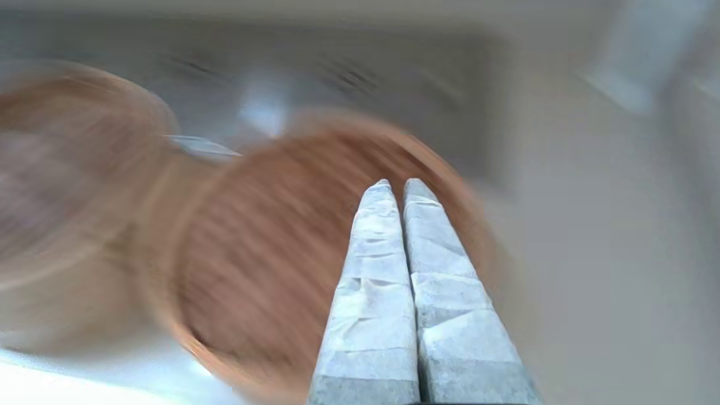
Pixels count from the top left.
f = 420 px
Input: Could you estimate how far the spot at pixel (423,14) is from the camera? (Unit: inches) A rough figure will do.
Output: Approximately 29 in.
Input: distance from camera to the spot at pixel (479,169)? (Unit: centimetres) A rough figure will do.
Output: It's 54 cm away.
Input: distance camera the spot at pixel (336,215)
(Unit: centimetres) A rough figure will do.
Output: The depth is 37 cm.
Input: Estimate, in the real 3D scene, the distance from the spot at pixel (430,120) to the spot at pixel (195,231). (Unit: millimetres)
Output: Somewhere around 362 mm.
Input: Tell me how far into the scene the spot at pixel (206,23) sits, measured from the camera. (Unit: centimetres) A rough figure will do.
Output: Its depth is about 77 cm.
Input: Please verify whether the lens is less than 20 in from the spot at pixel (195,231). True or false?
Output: True.
